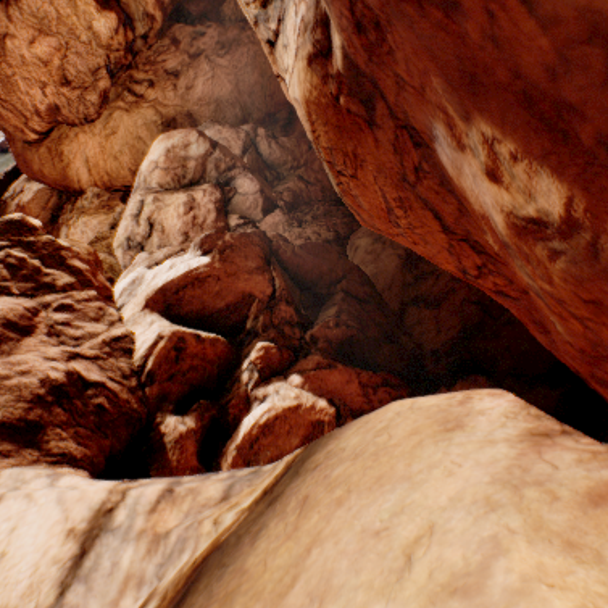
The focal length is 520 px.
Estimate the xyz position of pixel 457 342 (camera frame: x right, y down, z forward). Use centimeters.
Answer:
(674, 152, 2348)

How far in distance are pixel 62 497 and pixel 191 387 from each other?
14.9 meters

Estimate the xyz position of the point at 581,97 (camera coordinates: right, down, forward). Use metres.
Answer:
(2.45, -1.83, 4.34)

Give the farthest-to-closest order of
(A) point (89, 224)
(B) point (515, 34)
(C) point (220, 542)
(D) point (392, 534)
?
(A) point (89, 224) > (B) point (515, 34) > (C) point (220, 542) > (D) point (392, 534)

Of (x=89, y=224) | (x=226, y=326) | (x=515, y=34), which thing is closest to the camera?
(x=515, y=34)

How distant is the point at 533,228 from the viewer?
6.51 metres

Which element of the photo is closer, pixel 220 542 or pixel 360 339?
pixel 220 542

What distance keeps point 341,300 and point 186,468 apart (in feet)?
32.3

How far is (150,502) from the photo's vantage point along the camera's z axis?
432 centimetres

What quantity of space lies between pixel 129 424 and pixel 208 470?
2.94 m

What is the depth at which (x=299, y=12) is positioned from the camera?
10061 millimetres

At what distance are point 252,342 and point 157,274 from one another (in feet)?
16.5

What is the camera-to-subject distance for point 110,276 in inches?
1182

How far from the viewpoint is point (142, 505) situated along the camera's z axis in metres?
4.32

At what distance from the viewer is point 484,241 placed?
29.9 feet

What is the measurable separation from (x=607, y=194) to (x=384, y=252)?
23996 mm

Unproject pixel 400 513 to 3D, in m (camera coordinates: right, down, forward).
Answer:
(0.44, 0.93, 2.56)

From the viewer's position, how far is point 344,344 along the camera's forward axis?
21.4 meters

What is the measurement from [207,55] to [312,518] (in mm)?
39958

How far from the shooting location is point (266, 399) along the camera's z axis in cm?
1860

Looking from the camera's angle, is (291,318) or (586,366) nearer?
(586,366)

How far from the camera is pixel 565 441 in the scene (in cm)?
276

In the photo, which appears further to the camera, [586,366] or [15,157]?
[15,157]
